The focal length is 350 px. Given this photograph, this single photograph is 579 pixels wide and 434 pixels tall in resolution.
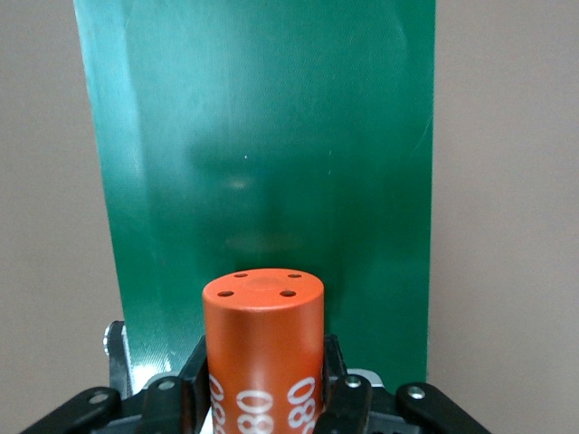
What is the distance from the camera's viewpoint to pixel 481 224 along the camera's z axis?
0.24m

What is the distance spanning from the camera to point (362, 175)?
16.0 cm

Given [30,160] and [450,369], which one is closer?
[30,160]

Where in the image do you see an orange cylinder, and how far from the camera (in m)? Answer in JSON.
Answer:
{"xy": [262, 349], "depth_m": 0.115}

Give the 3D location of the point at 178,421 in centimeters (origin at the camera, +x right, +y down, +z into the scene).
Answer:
(-2.9, 5.2, 9.0)

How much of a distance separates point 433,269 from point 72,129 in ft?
0.84

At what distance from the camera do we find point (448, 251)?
0.811 ft

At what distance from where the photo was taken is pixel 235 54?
0.479 feet

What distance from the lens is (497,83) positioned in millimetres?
228

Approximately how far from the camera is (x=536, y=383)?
0.890 feet

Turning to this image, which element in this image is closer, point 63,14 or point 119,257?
point 119,257

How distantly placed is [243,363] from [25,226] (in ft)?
0.65

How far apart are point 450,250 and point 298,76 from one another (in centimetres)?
16.9

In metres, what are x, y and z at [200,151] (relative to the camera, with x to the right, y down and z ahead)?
(-0.040, -0.030, 0.153)

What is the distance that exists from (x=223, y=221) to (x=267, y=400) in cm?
7.7

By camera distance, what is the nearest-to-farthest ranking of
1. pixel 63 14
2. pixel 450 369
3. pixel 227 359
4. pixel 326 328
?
pixel 227 359
pixel 326 328
pixel 63 14
pixel 450 369

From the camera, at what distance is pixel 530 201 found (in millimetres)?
244

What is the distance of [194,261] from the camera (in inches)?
6.43
